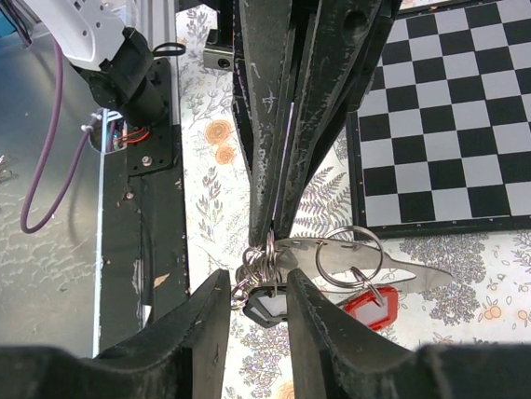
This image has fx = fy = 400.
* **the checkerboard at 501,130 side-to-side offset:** right by 26.7 cm
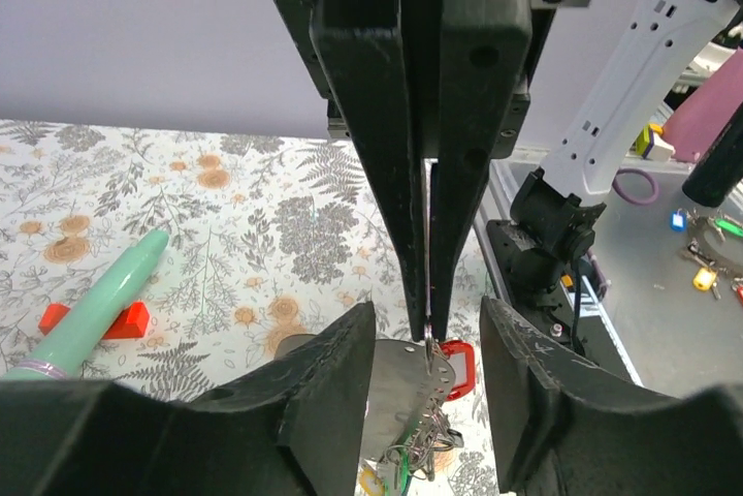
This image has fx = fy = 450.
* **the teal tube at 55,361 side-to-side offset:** left by 29.9 cm
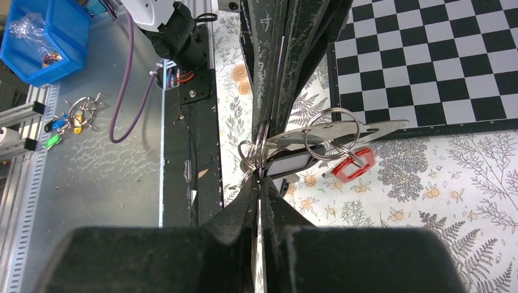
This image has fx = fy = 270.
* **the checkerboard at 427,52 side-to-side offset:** right by 26.4 cm
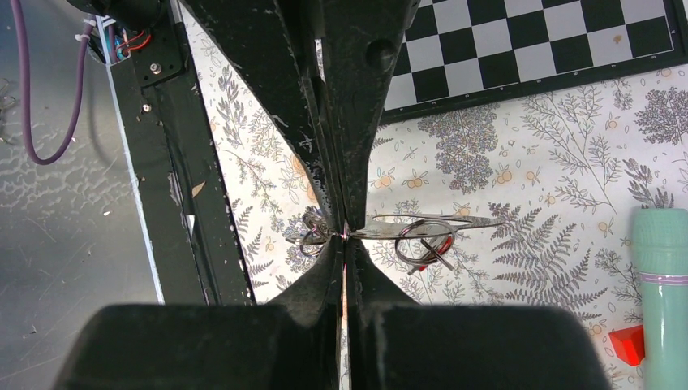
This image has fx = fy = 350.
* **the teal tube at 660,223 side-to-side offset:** right by 29.1 cm
